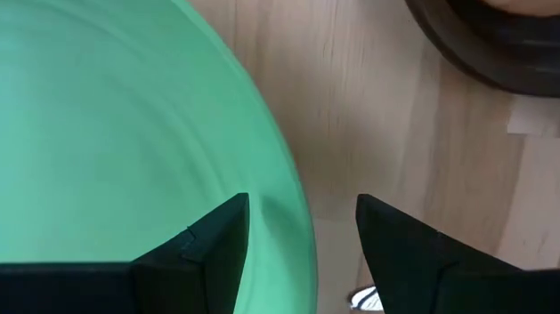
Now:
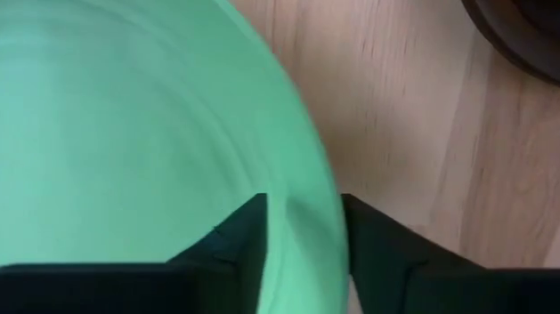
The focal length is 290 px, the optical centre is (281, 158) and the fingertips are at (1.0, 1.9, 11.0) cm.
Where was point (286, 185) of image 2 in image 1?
[257, 188]
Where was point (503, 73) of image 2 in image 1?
[451, 76]
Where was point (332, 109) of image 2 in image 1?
[296, 111]
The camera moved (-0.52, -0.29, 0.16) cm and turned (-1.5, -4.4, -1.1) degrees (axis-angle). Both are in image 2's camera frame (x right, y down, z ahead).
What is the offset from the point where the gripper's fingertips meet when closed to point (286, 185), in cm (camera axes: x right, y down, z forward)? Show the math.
In image 1: (257, 188)
Lens distortion: small
With the camera's turn undone = (257, 188) rotated by (1.5, 4.4, 1.1) degrees = (279, 180)
Disparity in x = 279 - 286 = -7 px, too small to triangulate
Depth by eye ~ 11.0 cm
Right of the camera = (x - centre x) * depth / focal length = (286 - 281) * 11.0 / 290 = 0.2 cm
Down from the camera = (y - centre y) * depth / focal length = (185 - 158) * 11.0 / 290 = 1.0 cm
From the fingertips = (right, down, depth) - fingertips = (0.2, 1.0, 11.0) - (1.0, 1.9, 11.0) = (-0.8, -0.9, 0.0) cm
Between the fingers? yes
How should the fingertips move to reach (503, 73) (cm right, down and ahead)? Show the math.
In image 1: (451, 76)
Lens distortion: small, but the shift is too small to rely on once the turn is undone
Depth by eye ~ 11.2 cm
Right of the camera ~ 8.7 cm
Down from the camera ~ -3.4 cm
From the fingertips = (right, down, depth) - fingertips = (8.7, -3.4, 11.2) - (1.0, 1.9, 11.0) = (7.7, -5.3, 0.2) cm
Between the fingers? no
